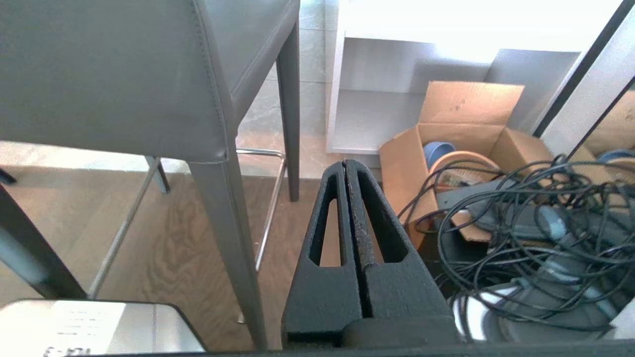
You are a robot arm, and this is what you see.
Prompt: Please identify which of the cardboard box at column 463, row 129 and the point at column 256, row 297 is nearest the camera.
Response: The nearer one is the point at column 256, row 297.

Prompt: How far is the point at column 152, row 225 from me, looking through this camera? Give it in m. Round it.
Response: Roughly 0.85 metres.

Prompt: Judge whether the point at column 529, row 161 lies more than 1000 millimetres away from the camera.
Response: no

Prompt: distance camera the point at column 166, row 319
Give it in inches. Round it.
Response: Looks like 19 inches.

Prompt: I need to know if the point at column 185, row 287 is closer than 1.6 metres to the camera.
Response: yes

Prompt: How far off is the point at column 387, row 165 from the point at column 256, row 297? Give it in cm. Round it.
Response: Estimated: 47 centimetres.

